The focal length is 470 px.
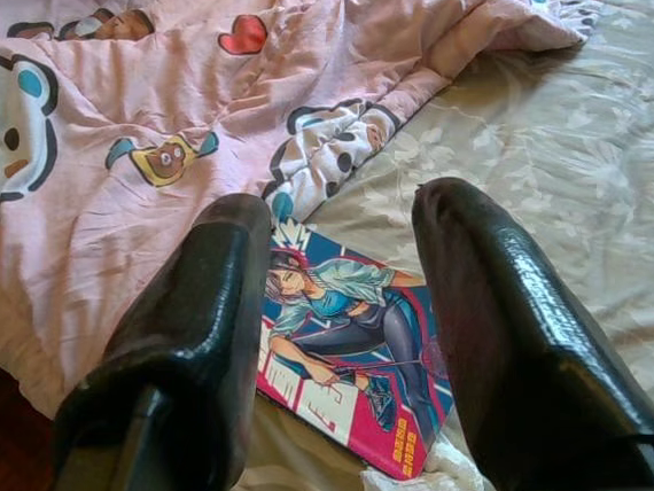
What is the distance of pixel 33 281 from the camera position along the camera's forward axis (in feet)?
1.318

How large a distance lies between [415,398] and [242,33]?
463mm

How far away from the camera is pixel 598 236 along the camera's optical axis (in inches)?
16.85

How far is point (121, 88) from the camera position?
1.728 ft

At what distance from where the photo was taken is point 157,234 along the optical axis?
0.408m

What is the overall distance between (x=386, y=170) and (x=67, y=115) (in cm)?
35.2

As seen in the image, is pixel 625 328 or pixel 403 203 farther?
pixel 403 203

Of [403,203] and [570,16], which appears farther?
[570,16]

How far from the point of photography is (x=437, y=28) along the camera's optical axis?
544 millimetres

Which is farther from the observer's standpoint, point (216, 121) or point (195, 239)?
point (216, 121)

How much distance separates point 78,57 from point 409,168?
0.400m

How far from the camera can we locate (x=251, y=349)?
0.078 m

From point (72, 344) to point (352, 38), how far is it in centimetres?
44.3

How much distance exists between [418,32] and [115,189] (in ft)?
1.269

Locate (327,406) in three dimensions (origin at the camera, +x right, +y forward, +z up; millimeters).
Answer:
(1, 335, -118)

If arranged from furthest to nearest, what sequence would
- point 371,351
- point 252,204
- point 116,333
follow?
1. point 371,351
2. point 252,204
3. point 116,333

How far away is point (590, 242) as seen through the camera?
1.393 ft

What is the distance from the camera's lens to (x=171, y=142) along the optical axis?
1.605 feet

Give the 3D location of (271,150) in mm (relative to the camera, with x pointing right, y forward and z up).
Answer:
(-57, 478, 98)

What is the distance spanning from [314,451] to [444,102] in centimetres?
41.7

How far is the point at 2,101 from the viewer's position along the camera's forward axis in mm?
479

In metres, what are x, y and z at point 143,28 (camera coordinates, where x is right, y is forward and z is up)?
(-0.246, 0.621, 0.293)

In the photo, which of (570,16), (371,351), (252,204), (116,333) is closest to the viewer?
(116,333)
